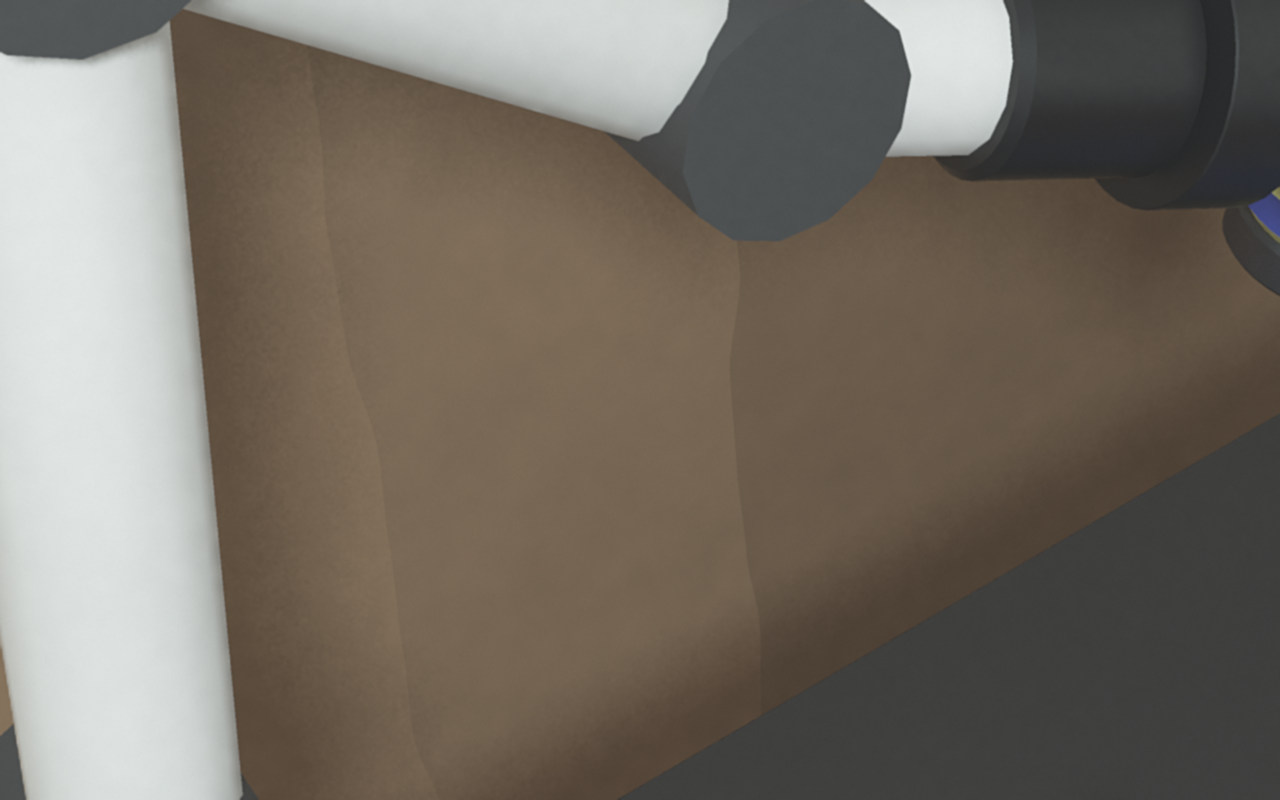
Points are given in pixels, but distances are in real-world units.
As the crow flies, the point at (611, 428) to the point at (1206, 207) is 19.2 inches.
As the crow flies, the point at (581, 39) to the point at (1, 486) is 6.3 inches.
As the crow flies, the point at (828, 22) to the point at (385, 575) is 21.9 inches.
Between the point at (1206, 207) and the point at (385, 575), the one that comes first in depth is the point at (1206, 207).
